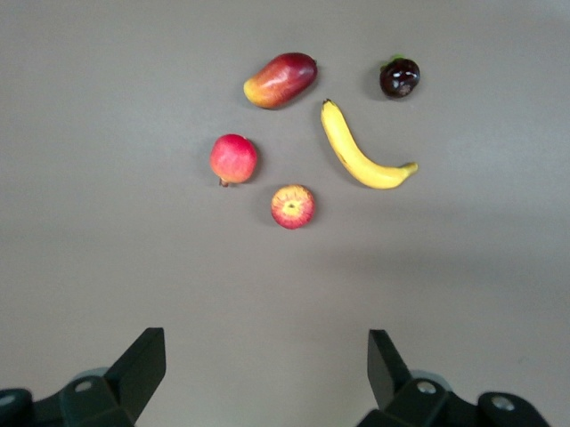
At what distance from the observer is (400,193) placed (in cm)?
60.2

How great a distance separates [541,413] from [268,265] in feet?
1.923

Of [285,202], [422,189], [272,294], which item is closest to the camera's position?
[285,202]

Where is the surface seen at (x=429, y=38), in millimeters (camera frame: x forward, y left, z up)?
(561, -233, 293)

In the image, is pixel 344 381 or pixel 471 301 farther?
pixel 344 381

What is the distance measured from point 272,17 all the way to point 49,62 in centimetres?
40.4

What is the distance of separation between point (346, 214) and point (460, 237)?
204 mm

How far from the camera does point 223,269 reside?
0.645 metres

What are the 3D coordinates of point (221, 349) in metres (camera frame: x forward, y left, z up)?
(0.671, 0.130, -0.257)

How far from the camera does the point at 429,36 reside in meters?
0.561

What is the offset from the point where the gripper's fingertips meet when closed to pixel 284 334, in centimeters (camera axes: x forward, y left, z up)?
(49.3, -0.4, -16.1)

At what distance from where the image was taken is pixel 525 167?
58.2 cm

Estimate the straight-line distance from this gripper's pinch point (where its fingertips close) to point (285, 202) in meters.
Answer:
0.396

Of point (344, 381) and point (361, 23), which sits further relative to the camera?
point (344, 381)

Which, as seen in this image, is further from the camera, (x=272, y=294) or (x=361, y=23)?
(x=272, y=294)

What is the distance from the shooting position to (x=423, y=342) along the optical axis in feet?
2.101

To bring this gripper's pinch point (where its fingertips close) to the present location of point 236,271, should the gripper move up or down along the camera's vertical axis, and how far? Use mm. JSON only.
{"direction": "down", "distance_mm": 39}

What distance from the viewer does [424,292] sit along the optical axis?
0.625 metres

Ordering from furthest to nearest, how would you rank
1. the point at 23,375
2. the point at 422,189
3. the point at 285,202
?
the point at 23,375 > the point at 422,189 > the point at 285,202

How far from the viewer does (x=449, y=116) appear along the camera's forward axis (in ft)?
1.896

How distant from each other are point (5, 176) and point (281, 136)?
1.726 feet

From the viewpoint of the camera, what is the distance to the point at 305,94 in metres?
0.588

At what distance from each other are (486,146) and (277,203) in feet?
1.208

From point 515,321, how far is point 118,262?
745mm

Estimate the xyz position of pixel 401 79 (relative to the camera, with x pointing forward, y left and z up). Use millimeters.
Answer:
(527, -174, 212)

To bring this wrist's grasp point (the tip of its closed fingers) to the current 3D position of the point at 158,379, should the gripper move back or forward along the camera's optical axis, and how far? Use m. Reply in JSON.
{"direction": "back", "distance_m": 0.019}

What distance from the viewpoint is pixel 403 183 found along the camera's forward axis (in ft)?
1.967
